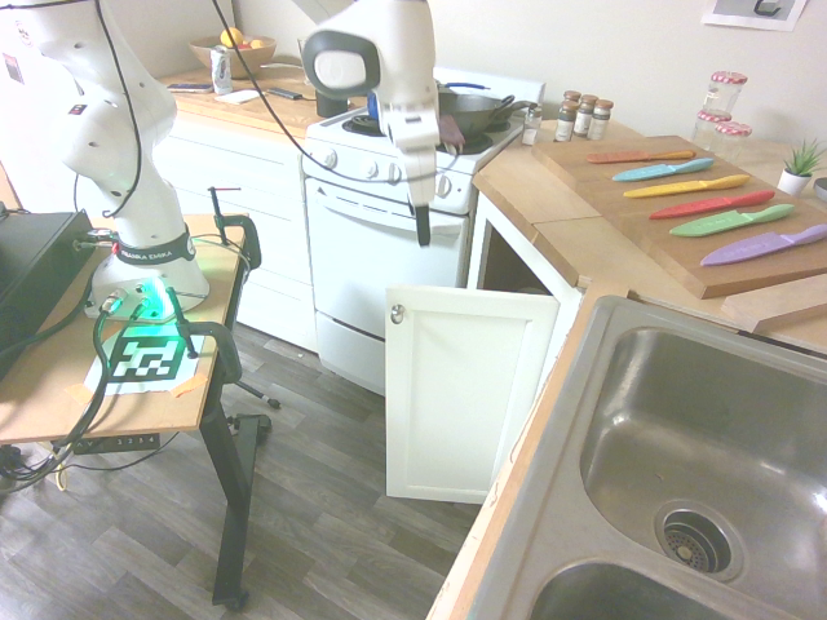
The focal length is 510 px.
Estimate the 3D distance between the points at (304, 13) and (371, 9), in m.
0.166
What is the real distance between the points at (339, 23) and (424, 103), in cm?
14.7
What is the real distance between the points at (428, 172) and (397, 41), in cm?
16.6
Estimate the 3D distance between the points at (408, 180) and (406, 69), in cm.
14.2
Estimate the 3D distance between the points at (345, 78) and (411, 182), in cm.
16.0
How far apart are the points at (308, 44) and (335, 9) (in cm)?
10.9
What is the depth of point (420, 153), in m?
0.695
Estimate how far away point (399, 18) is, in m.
0.632
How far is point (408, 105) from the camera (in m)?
0.698
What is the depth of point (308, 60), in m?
0.673
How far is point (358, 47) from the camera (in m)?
0.646
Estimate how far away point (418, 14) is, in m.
0.636
